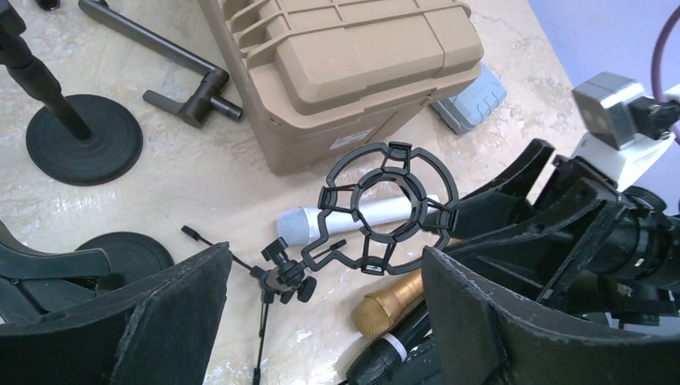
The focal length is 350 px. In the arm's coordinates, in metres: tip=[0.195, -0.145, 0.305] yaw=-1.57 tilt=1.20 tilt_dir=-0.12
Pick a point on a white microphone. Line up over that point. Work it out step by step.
White microphone: pixel (383, 212)
Spot straight below the gripper: (289, 276)
Offset right in the picture ≈ 0.146 m
Offset up in the picture ≈ 0.108 m
Picture right, in the arm's axes = (cos(yaw), sin(yaw)) = (cos(-1.57), sin(-1.57)) = (0.001, -1.000)
Picture up, in the arm's axes = (-sin(yaw), cos(yaw)) = (1.000, 0.001)
Move = offset right * picture right + offset up * picture up = 0.146 * (0.001, -1.000) + 0.108 * (1.000, 0.001) = (0.108, -0.146) m
Target = tip + move = (0.195, -0.145) + (0.108, -0.146) = (0.303, -0.291) m
Distance to move = sqrt(0.108^2 + (-0.146)^2) = 0.182 m
Lined up before the move (within 0.02 m)? 0.182 >= 0.02, so no
